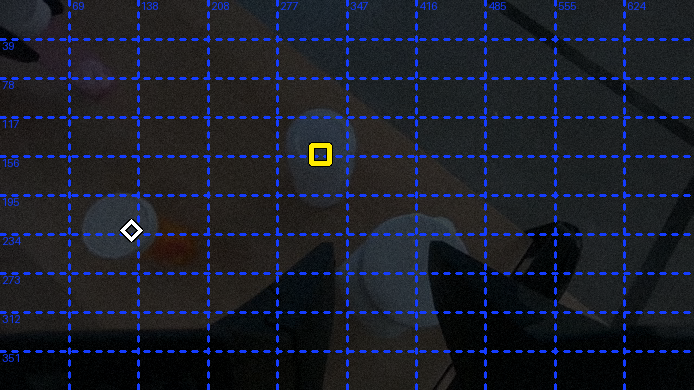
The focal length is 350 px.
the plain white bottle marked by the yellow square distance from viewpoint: 16 cm
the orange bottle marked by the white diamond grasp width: 2 cm
